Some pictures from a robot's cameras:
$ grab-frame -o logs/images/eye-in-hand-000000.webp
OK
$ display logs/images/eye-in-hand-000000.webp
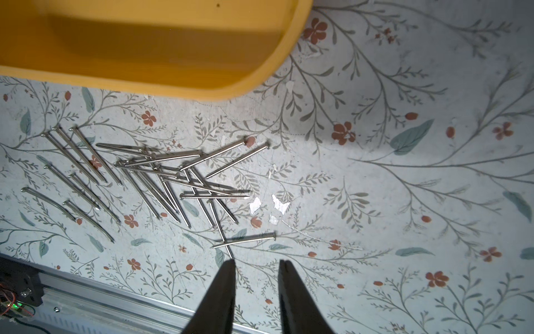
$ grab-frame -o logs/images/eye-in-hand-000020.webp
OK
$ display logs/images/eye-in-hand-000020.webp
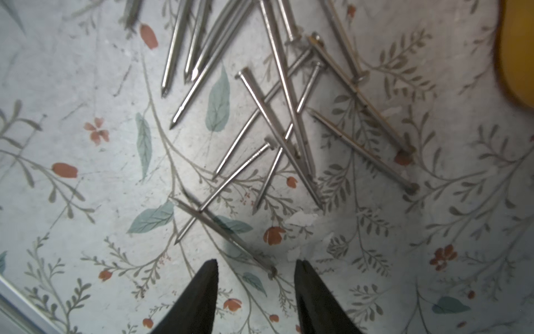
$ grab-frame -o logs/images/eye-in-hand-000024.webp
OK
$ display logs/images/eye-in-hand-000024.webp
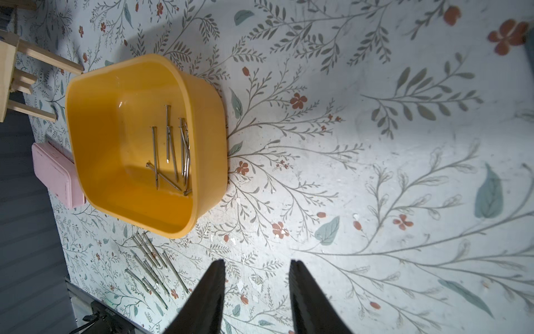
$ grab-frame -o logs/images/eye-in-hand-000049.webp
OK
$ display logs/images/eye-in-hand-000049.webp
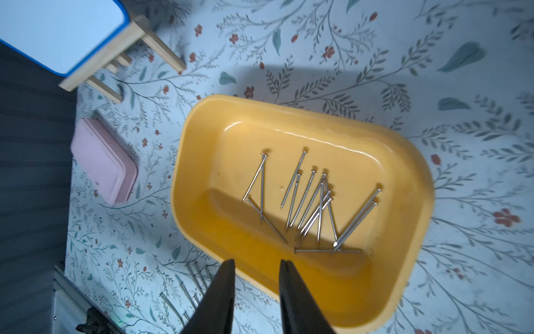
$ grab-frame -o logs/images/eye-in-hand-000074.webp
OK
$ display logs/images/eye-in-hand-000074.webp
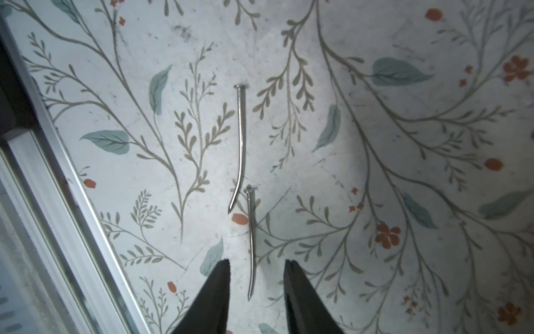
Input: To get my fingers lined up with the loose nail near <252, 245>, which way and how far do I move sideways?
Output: The off-center distance of the loose nail near <252, 245> from the gripper centerline is 5 millimetres left.
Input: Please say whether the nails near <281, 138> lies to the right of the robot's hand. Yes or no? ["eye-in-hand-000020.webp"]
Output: yes
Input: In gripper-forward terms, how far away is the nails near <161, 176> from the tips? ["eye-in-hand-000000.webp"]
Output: Counting only the direction the gripper points, the nails near <161, 176> are ahead of the jaw tips by 107 millimetres.
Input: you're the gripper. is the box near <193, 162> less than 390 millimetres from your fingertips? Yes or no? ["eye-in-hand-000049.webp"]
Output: yes
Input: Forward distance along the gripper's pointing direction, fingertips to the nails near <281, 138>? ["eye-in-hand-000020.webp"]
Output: Along the gripper's pointing direction, the nails near <281, 138> lie ahead of the fingertips by 25 millimetres.
